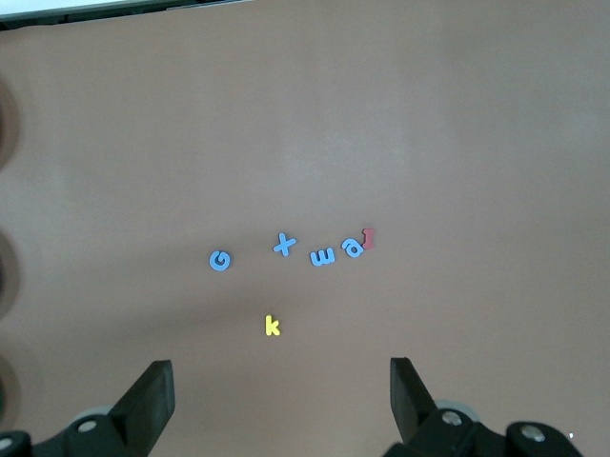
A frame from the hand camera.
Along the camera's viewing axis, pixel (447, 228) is 61.2cm out.
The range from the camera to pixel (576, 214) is 62.3cm.
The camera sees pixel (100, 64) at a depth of 55.8cm.
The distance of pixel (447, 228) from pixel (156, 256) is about 47.6cm.
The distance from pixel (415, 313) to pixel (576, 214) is 32.4cm.
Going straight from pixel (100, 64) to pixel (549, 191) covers 75.1cm.
